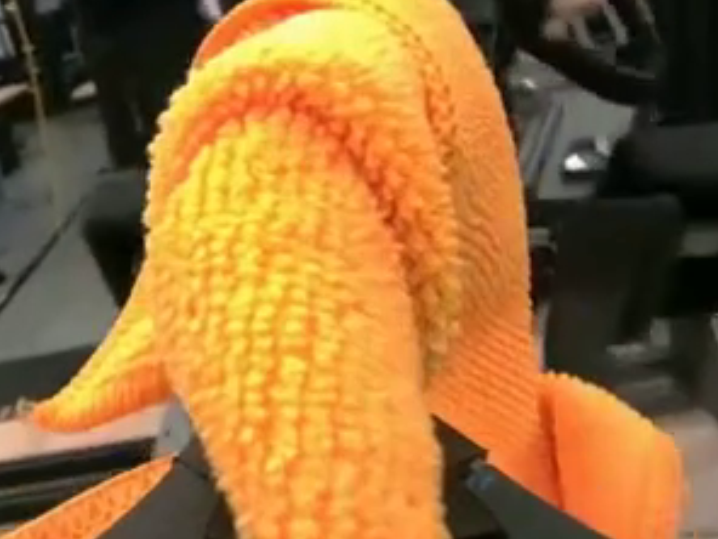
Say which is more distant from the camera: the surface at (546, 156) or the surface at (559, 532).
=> the surface at (546, 156)
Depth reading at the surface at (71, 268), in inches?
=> ~164 in
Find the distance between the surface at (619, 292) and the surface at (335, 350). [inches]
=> ~6 in
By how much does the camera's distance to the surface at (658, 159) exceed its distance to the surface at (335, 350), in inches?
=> ~6 in
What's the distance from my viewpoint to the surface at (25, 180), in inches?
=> ~207 in
